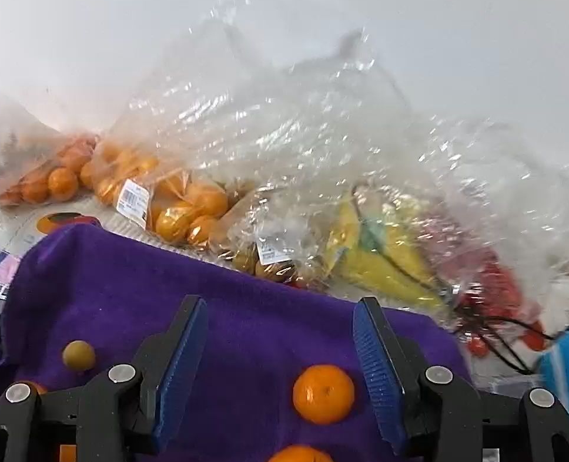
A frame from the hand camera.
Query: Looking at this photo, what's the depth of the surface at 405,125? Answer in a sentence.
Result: The distance from the camera to the surface at 405,125 is 0.307 m.
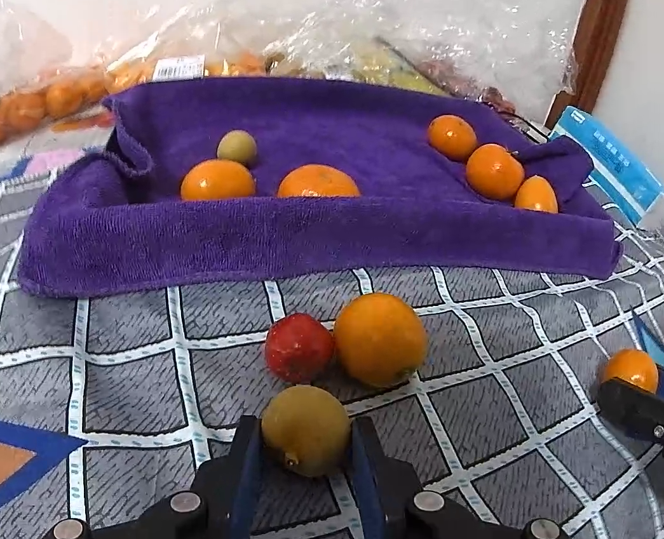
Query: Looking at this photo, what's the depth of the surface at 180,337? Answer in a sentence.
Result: The distance from the camera to the surface at 180,337 is 0.139 m.
